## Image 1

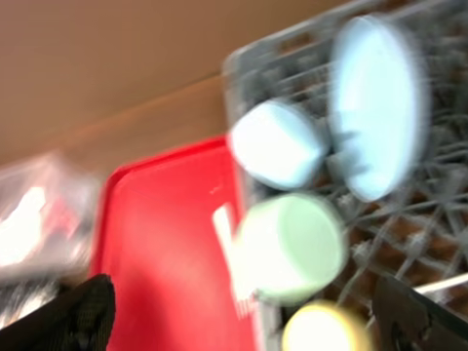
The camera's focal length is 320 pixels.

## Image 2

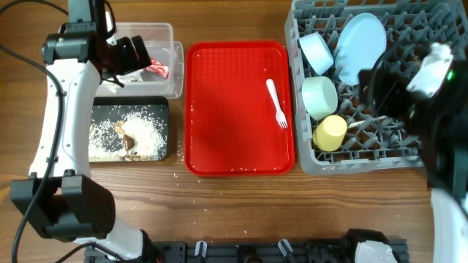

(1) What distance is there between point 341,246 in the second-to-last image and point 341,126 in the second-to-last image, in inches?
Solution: around 6.3 in
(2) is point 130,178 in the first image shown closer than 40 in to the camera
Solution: yes
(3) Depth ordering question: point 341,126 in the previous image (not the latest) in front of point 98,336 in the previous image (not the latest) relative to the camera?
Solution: no
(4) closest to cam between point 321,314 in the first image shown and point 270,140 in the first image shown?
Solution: point 321,314 in the first image shown
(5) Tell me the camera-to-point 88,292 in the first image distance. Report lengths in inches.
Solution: around 3.2 in
